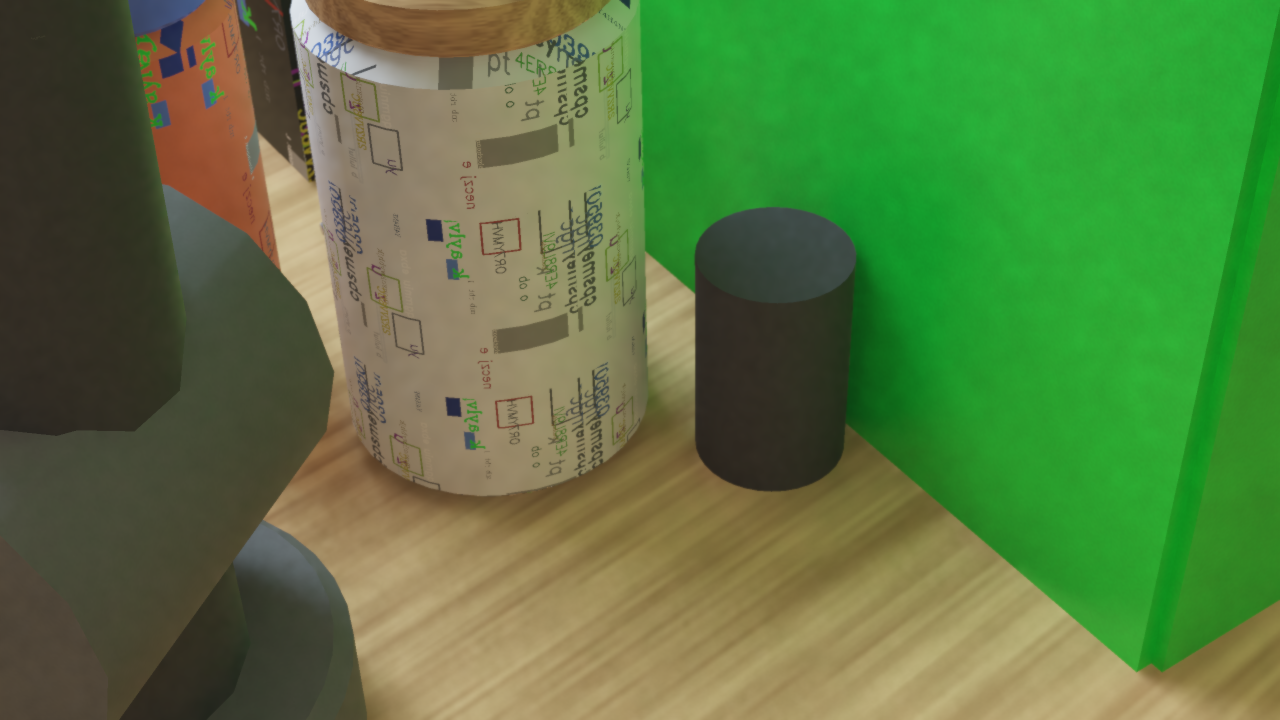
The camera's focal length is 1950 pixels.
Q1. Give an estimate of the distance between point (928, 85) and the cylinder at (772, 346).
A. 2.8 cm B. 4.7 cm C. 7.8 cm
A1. C

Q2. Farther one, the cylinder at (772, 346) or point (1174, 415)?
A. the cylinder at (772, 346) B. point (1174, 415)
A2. A

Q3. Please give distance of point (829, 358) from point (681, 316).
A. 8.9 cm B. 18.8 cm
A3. A

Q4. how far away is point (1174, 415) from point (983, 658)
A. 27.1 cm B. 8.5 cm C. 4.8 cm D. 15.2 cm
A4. B

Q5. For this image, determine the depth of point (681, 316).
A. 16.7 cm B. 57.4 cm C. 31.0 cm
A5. B

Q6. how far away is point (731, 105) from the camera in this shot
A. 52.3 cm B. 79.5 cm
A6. A

